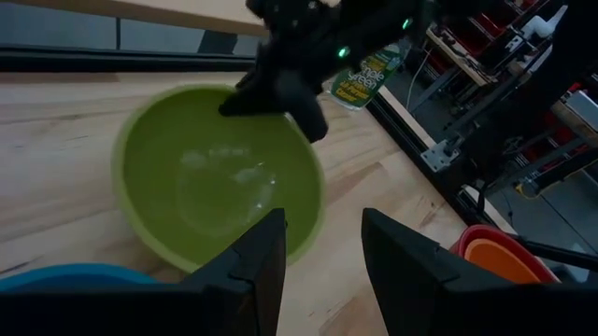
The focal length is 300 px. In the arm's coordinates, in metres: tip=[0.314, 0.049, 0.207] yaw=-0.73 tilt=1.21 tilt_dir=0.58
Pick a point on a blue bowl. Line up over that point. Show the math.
Blue bowl: pixel (78, 275)
Going straight down, the gripper lands: below the picture
Error right in the picture ≈ -0.077 m
Error up in the picture ≈ 0.026 m
Picture right, in the arm's axes = (cos(yaw), sin(yaw)) = (cos(-0.73), sin(-0.73)) = (0.745, -0.667)
Picture up, in the arm's axes = (-sin(yaw), cos(yaw)) = (0.667, 0.745)
Move = error right × picture right + error up × picture up = -0.077 × (0.745, -0.667) + 0.026 × (0.667, 0.745) = (-0.040, 0.071) m
New position = tip + move = (0.314, 0.049) + (-0.040, 0.071) = (0.274, 0.120) m
Length of the move = √((-0.040)² + 0.071²) = 0.081 m
Already lined up (within 0.02 m)? 0.081 ≥ 0.02, so no
